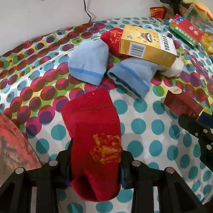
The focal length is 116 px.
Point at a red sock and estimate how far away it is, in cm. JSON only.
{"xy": [94, 130], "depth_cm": 8.9}
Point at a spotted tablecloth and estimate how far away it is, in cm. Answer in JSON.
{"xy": [143, 125], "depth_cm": 15.9}
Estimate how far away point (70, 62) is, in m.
0.172
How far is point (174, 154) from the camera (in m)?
0.138
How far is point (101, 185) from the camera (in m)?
0.069
